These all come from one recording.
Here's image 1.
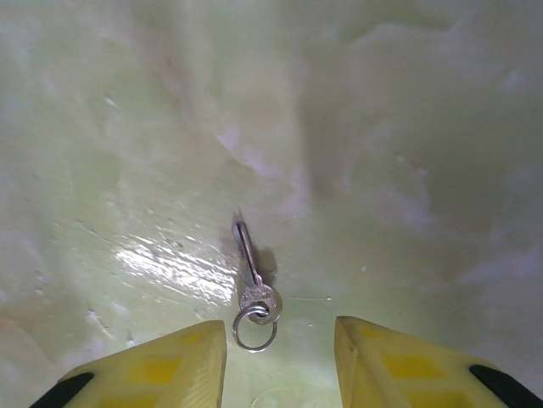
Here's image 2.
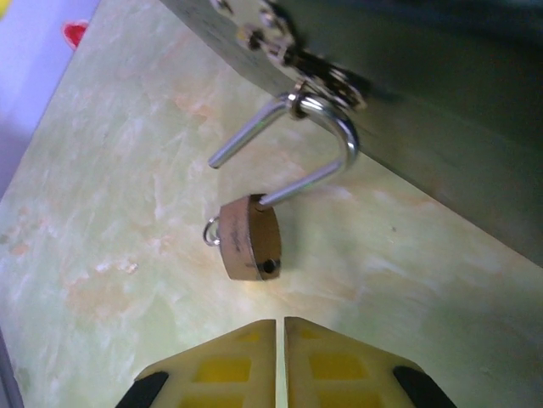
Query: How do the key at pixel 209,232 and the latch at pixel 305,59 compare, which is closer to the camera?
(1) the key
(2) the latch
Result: 2
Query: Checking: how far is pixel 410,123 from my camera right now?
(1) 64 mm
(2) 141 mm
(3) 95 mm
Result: 1
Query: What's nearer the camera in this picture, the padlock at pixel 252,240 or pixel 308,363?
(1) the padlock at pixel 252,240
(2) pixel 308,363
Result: 2
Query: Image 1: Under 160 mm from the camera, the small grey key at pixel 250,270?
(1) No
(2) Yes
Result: 2
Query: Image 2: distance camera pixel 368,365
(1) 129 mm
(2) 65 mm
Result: 2
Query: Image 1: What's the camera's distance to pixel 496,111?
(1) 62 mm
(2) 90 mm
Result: 2
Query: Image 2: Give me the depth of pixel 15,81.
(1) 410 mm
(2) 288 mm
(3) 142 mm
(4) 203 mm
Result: 1
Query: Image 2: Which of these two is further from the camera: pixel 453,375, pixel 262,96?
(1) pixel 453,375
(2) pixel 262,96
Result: 2
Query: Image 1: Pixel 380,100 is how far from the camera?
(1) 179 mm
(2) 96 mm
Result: 2
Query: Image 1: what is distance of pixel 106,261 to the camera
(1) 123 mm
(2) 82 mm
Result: 1
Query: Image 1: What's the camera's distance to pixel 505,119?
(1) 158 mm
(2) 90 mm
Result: 2
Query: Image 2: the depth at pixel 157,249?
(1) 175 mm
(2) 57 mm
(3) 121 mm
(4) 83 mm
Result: 1
